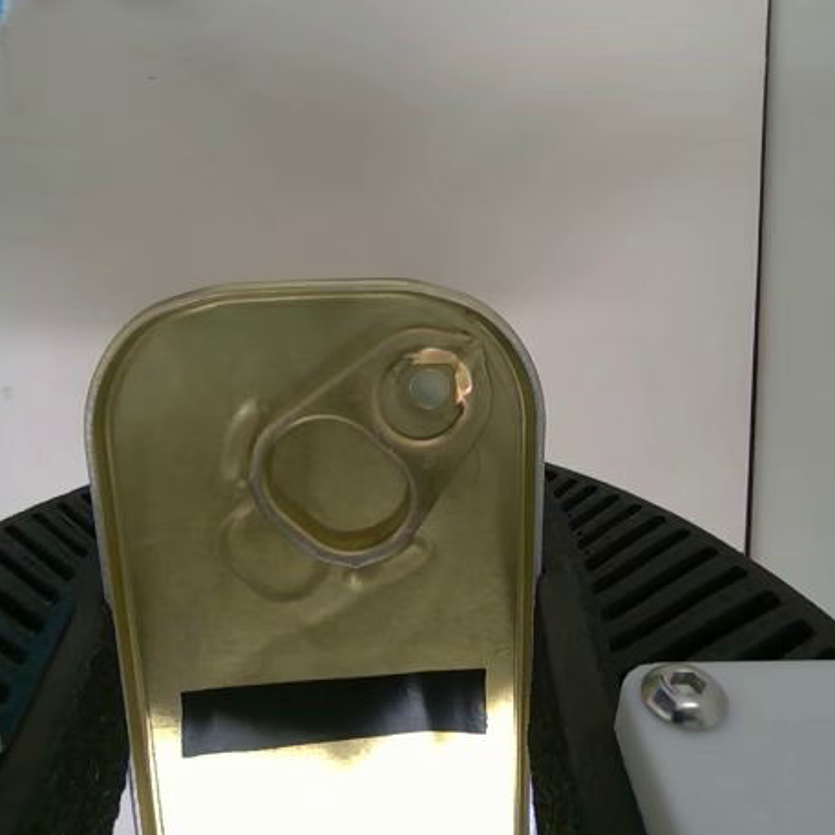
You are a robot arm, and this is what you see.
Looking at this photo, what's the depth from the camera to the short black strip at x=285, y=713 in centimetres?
9 cm

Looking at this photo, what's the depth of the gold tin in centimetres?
8 cm

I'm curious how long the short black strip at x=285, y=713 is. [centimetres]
4 cm

